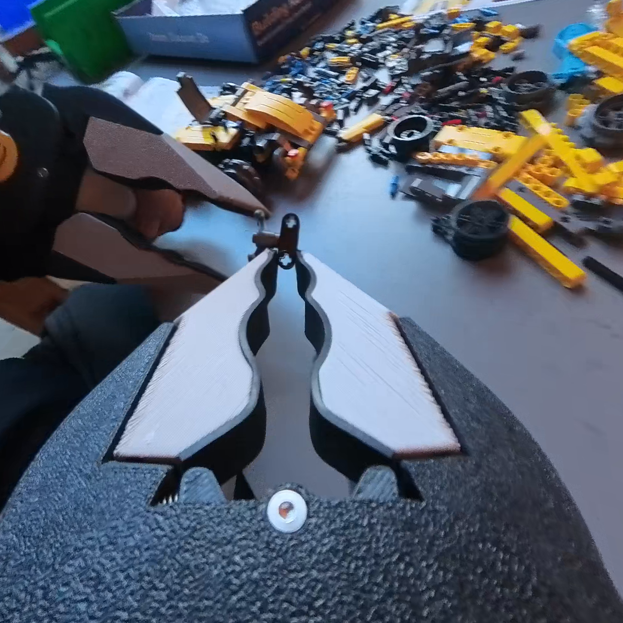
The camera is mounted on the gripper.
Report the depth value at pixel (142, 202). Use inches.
8.1 in
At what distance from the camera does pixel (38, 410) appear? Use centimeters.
26.2 cm
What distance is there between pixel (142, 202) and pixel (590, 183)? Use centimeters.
26.4 cm
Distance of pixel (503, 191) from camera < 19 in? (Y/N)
Y
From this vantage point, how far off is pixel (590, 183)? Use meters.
0.204 m
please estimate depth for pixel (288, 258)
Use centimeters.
14.6 cm
